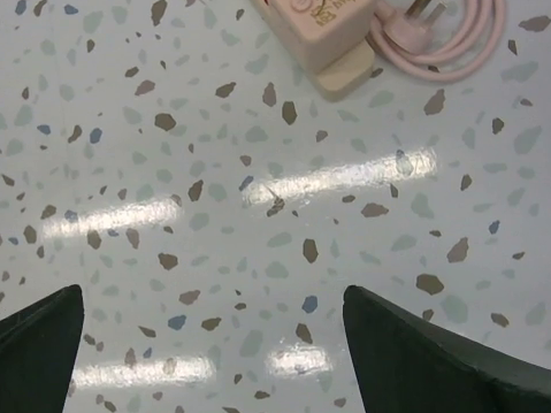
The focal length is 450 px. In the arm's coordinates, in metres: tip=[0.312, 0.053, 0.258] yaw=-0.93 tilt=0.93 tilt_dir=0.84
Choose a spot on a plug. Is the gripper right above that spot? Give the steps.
Plug: pixel (410, 31)
Spot straight below the gripper: (289, 271)
Gap right in the picture ≈ 0.094 m
Gap up in the picture ≈ 0.179 m
Picture right, in the arm's axes = (cos(yaw), sin(yaw)) = (cos(-0.93), sin(-0.93)) = (0.598, -0.802)
Picture up, in the arm's axes = (-sin(yaw), cos(yaw)) = (0.802, 0.598)
Move = gap right × picture right + gap up × picture up = 0.094 × (0.598, -0.802) + 0.179 × (0.802, 0.598) = (0.200, 0.032) m
Target = tip + move = (0.312, 0.053) + (0.200, 0.032) = (0.512, 0.085) m
Length of the move = √(0.200² + 0.032²) = 0.203 m
Lined up (within 0.02 m)? 0.203 ≥ 0.02, so no
